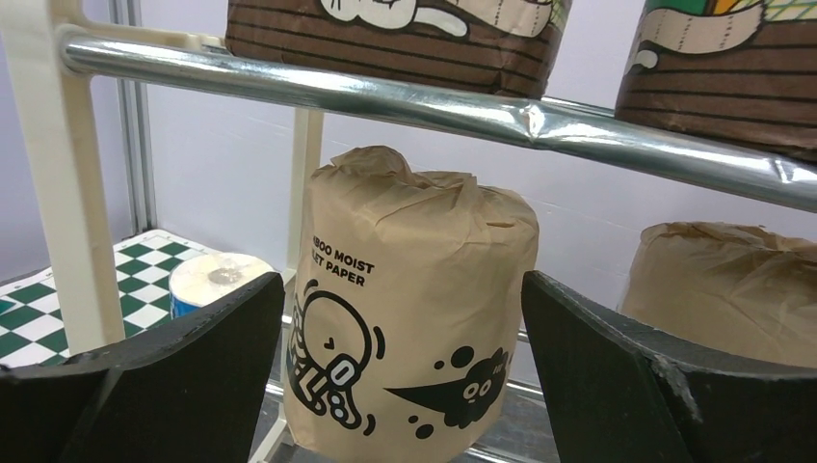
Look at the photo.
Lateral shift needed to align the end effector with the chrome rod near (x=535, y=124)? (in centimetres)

Looks like 3.0 cm right.

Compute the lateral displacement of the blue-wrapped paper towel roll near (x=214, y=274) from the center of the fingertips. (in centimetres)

Estimate: 21.1 cm left.

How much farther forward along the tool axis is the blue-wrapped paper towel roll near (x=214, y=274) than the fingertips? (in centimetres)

17.3 cm in the pointing direction.

